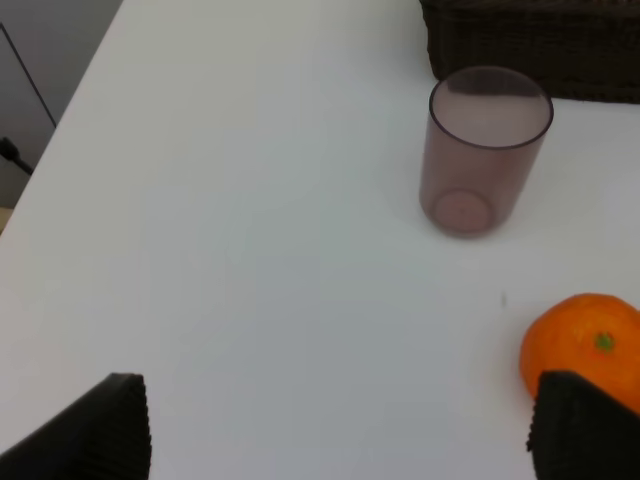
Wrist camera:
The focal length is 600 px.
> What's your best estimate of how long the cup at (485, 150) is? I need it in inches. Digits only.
4.4
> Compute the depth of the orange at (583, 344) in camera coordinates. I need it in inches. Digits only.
12.5
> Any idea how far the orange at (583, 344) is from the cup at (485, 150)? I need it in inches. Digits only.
4.5
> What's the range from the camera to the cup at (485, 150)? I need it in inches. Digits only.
13.2
